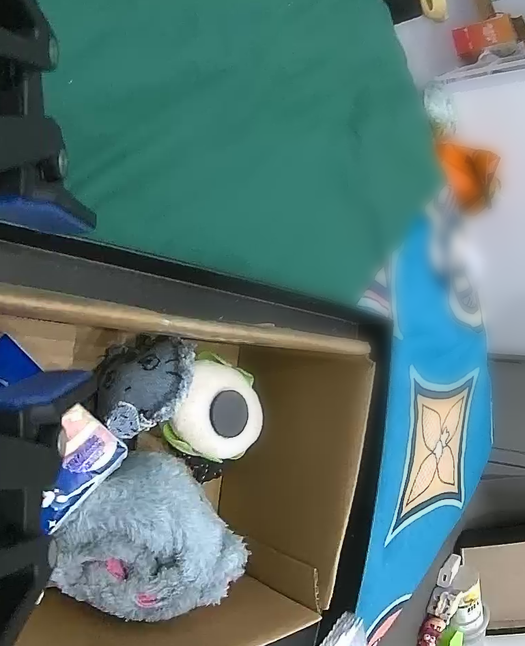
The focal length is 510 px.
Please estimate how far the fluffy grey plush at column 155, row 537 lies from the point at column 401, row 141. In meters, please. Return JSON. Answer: {"estimate_m": 0.446}
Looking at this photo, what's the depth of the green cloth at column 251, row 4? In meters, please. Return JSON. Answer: {"estimate_m": 0.340}
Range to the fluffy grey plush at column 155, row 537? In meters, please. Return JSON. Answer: {"estimate_m": 0.204}
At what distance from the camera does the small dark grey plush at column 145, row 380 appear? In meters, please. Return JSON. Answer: {"estimate_m": 0.220}
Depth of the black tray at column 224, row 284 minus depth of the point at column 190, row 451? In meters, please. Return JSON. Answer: {"estimate_m": 0.052}
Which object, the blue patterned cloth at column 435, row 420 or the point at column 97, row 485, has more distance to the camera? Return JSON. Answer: {"estimate": "blue patterned cloth at column 435, row 420"}
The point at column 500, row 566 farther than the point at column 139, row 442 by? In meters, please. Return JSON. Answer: {"estimate_m": 0.472}
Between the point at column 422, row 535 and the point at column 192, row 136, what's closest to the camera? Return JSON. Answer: {"estimate": "point at column 192, row 136"}
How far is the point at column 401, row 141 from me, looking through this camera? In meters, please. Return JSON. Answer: {"estimate_m": 0.493}
